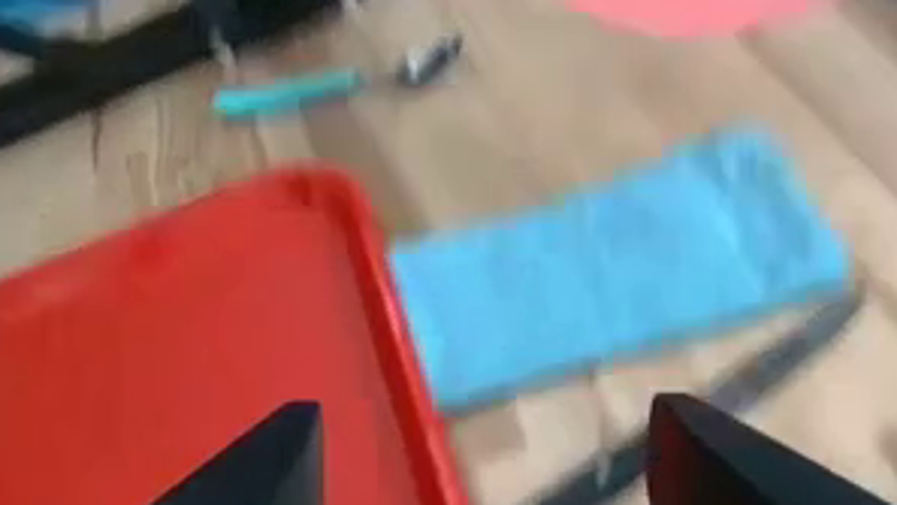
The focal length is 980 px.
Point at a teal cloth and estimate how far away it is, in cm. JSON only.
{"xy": [684, 249], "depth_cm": 51.2}
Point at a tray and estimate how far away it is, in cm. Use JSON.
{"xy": [52, 397], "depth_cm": 58.8}
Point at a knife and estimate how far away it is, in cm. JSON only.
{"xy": [602, 479], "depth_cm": 43.7}
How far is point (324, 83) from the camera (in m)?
0.712
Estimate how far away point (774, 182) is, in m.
0.519
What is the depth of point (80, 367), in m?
0.598
